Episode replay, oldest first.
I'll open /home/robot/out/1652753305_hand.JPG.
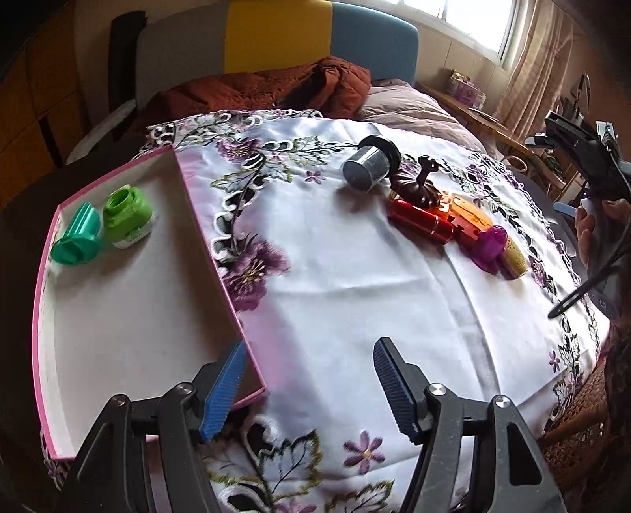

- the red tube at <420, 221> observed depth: 229 mm.
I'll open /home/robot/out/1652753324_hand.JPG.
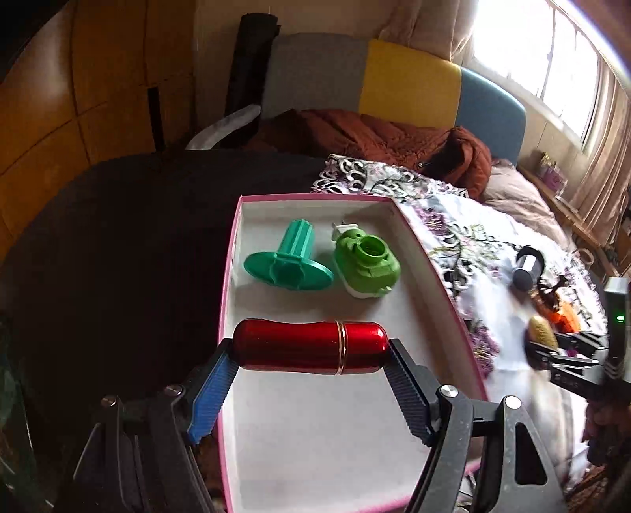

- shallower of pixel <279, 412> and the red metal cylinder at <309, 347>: The red metal cylinder at <309, 347>.
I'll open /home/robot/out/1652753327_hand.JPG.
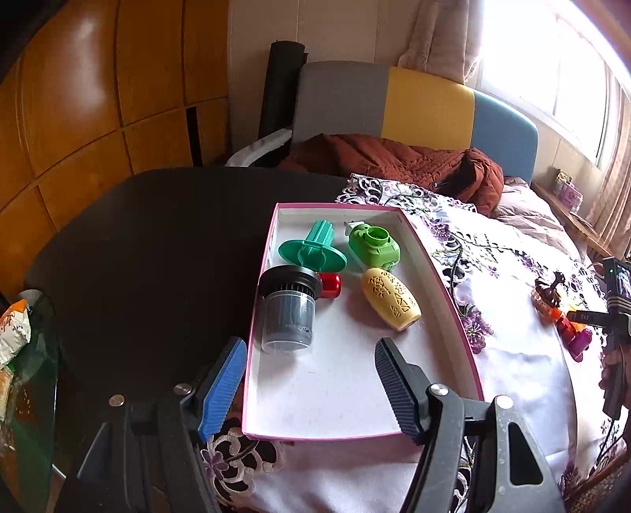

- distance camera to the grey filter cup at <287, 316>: 190 mm.
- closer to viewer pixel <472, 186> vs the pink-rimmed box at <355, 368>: The pink-rimmed box at <355, 368>.
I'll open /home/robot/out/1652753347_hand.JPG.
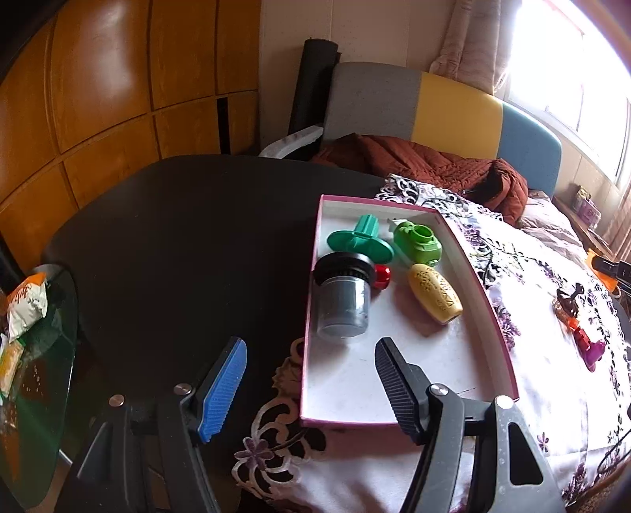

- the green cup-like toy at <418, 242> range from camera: 260 mm.
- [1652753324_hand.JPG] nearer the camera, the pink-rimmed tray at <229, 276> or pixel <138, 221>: The pink-rimmed tray at <229, 276>.
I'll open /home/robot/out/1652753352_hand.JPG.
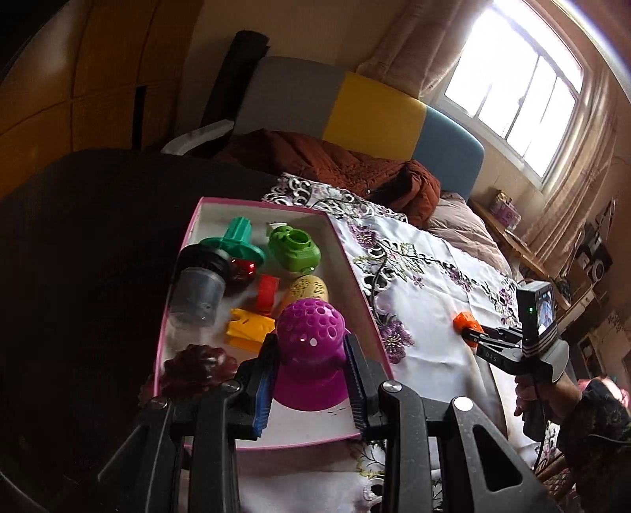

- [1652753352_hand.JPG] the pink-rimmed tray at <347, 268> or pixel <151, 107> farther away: Pixel <151, 107>.
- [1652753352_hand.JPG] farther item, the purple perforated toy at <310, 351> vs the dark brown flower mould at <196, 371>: The dark brown flower mould.
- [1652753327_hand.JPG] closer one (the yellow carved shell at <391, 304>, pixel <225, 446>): Pixel <225, 446>.
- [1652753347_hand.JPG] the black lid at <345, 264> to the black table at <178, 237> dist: 258 mm.
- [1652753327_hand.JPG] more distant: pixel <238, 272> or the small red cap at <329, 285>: Pixel <238, 272>.
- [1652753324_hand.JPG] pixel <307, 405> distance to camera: 156 mm.
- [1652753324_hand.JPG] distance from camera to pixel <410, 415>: 74 mm.
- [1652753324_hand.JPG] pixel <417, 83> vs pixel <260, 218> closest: Pixel <260, 218>.
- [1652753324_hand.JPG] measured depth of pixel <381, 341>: 107 mm.
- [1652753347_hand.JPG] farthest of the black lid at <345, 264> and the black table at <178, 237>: The black table.
